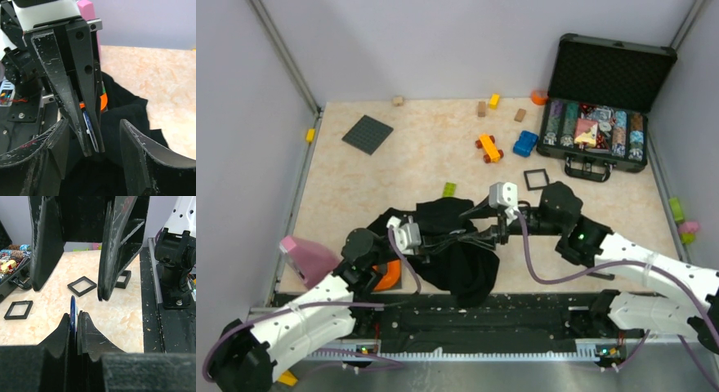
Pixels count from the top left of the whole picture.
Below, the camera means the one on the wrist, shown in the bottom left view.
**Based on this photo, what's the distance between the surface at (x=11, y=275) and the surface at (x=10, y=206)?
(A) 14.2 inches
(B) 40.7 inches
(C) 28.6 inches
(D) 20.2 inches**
A

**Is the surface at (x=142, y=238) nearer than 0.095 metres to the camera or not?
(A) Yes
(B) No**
B

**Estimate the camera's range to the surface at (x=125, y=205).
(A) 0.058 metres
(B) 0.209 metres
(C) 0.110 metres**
C

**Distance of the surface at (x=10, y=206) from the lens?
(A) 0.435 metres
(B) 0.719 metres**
B

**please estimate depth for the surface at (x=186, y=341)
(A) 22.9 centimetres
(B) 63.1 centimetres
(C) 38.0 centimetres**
C

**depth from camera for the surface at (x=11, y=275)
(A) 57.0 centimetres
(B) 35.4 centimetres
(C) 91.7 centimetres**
A

